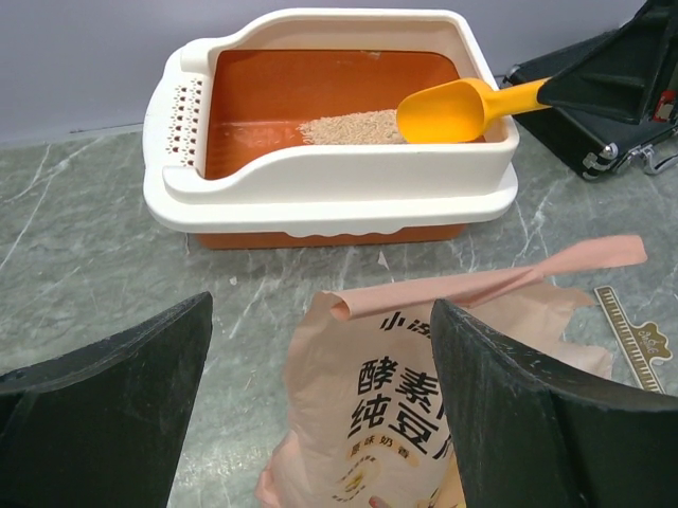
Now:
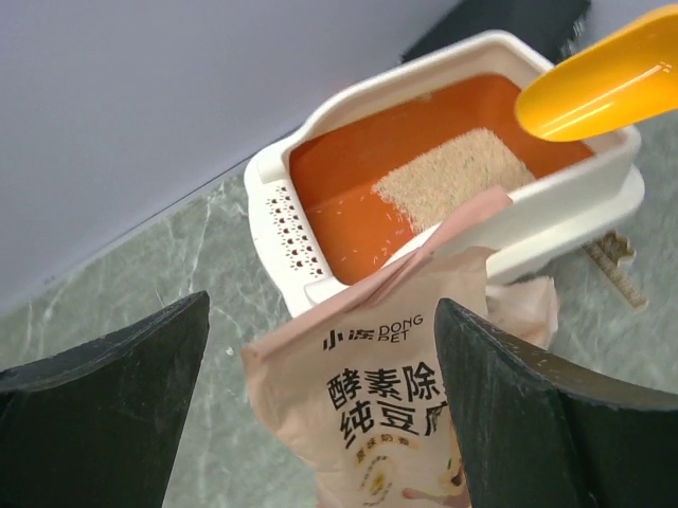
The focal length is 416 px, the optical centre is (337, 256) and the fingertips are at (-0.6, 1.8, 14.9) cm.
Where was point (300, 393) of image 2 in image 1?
[336, 363]
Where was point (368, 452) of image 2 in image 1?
[362, 448]
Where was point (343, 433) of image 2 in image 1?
[352, 420]
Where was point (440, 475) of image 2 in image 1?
[419, 500]
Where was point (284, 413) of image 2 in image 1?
[313, 377]
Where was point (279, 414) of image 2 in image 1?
[308, 376]
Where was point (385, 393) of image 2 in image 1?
[414, 398]
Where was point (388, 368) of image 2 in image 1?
[431, 375]
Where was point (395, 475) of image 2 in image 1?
[373, 480]
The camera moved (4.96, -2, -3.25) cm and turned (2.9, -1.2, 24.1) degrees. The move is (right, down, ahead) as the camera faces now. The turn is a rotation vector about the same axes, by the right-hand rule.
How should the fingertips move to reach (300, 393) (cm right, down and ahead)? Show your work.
Same point in image 1: (336, 363)
Lens distortion: small
Corrected for the turn = (336, 363) rotated by (-2.9, 1.2, -24.1) degrees = (393, 374)
Shift in x = 393 - 300 = 93 px
Pixels from centre = 393 - 337 = 56 px
Depth = (focal length × move right - pixels from centre × move ahead) / shift = (416 × 4.96 - 56 × (-3.25)) / 93 = (2063.36 - (-182)) / 93 = 2245.36 / 93 = 24.1 cm
Right of the camera = (x - centre x) × depth / focal length = (300 - 337) × 24.1 / 416 = -2.1 cm
Down from the camera = (y - centre y) × depth / focal length = (393 - 256) × 24.1 / 416 = 7.9 cm
Offset = (right, down, depth) - fingertips = (-2.1, 7.9, 24.1) - (-0.6, 1.8, 14.9) = (-1.5, 6.1, 9.2) cm
Between the fingers? no
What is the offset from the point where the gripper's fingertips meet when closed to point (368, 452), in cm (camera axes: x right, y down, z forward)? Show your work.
Same point in image 1: (362, 448)
Lens distortion: small
Corrected for the turn = (362, 448) rotated by (-2.9, 1.2, -24.1) degrees = (454, 444)
Shift in x = 454 - 368 = 86 px
Pixels from centre = 454 - 337 = 117 px
Depth = (focal length × move right - pixels from centre × move ahead) / shift = (416 × 4.96 - 117 × (-3.25)) / 86 = (2063.36 - (-380.25)) / 86 = 2443.61 / 86 = 28.4 cm
Right of the camera = (x - centre x) × depth / focal length = (368 - 337) × 28.4 / 416 = 2.1 cm
Down from the camera = (y - centre y) × depth / focal length = (452 - 256) × 28.4 / 416 = 13.4 cm
Offset = (right, down, depth) - fingertips = (2.1, 13.4, 28.4) - (-0.6, 1.8, 14.9) = (2.7, 11.6, 13.5) cm
Between the fingers? no
